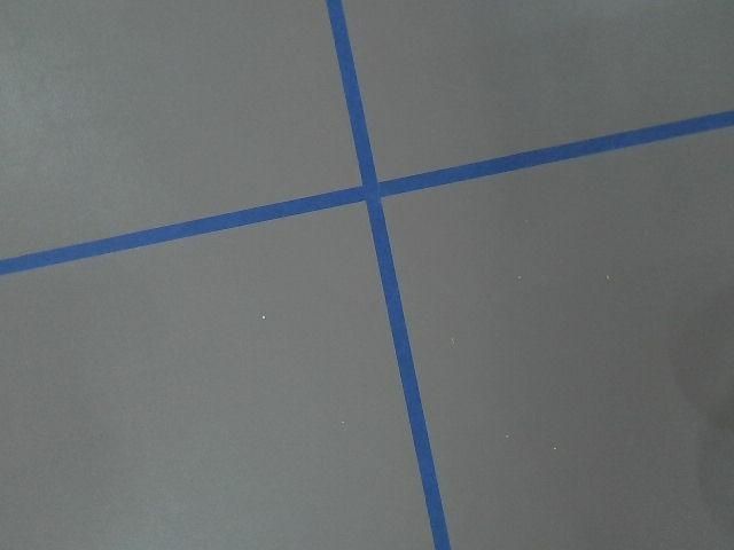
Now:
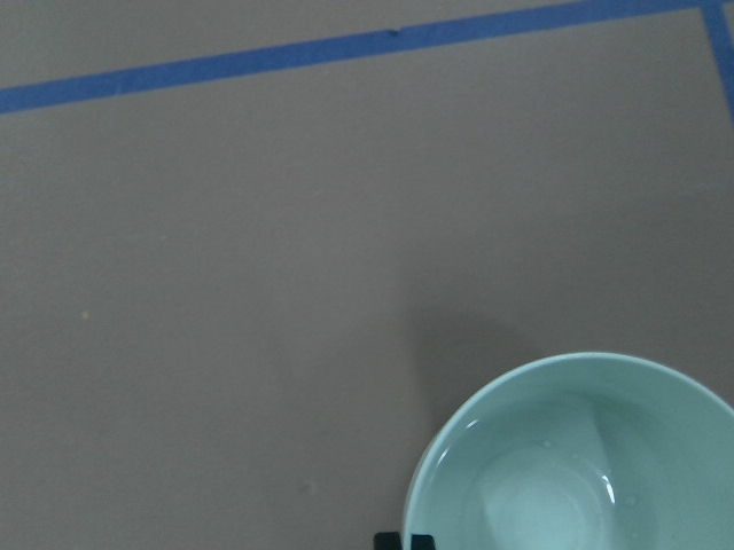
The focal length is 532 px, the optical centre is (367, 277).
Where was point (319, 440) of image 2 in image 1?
out of view
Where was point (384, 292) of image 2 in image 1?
out of view
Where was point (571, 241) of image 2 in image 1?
out of view
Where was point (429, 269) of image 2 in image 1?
out of view
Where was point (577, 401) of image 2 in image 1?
out of view
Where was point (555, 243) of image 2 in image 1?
out of view
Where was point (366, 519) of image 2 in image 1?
out of view
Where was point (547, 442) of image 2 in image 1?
out of view
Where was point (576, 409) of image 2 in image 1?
out of view
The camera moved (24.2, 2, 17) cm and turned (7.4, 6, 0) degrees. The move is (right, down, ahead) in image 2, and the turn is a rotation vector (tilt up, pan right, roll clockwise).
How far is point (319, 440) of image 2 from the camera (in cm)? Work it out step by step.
Same point in image 1: out of view, so can't triangulate
Depth by eye ~ 19.3 cm
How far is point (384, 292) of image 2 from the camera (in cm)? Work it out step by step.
Same point in image 1: out of view, so can't triangulate
Depth by eye ~ 20.2 cm
